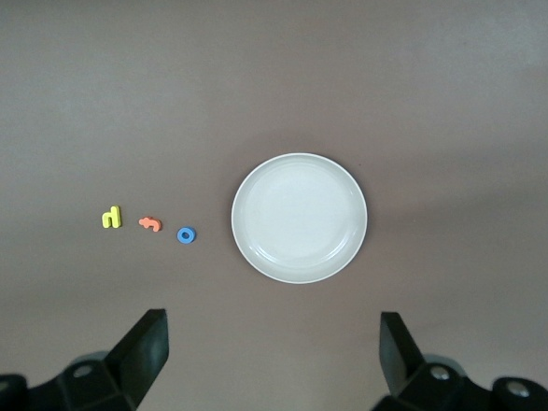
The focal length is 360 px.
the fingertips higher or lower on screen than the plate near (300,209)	lower
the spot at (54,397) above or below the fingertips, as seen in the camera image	below
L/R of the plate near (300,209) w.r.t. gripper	right
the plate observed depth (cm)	55
